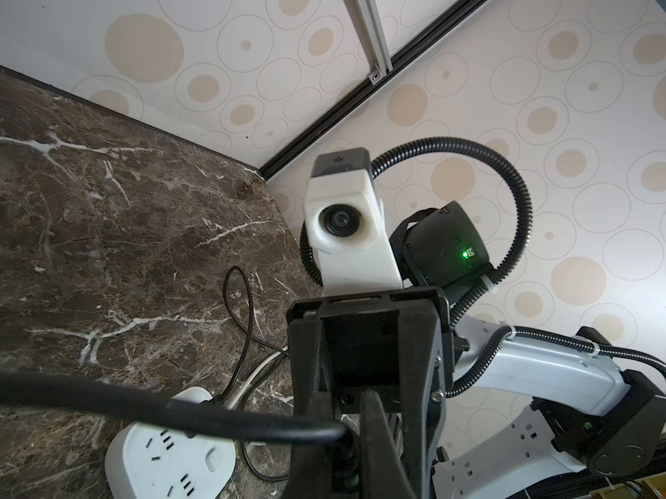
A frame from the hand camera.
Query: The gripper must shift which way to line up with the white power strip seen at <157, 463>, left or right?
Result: left
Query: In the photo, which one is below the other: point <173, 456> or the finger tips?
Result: point <173, 456>
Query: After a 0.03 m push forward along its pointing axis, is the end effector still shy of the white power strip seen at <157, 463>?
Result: yes
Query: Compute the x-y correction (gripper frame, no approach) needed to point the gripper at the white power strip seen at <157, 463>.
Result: 0.157 m to the left / 0.173 m down
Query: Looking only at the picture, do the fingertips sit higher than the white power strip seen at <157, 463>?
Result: yes
